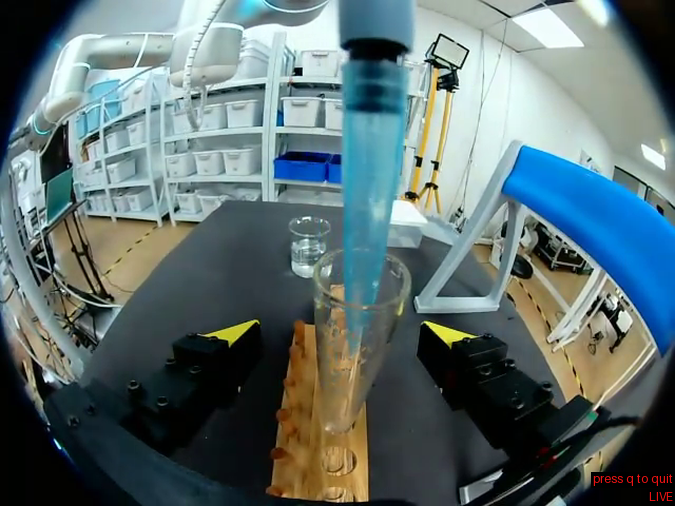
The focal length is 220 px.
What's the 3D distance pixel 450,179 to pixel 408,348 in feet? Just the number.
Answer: 7.9
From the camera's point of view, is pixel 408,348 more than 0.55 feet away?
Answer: yes
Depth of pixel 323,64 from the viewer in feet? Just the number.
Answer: 4.0
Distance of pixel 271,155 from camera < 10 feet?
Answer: yes
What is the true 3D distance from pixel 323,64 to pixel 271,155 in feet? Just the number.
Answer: 2.8
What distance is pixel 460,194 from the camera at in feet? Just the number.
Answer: 7.5
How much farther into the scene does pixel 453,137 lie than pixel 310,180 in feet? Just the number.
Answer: 1.0
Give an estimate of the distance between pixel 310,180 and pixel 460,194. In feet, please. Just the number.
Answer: 5.7
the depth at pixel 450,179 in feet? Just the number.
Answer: 7.2
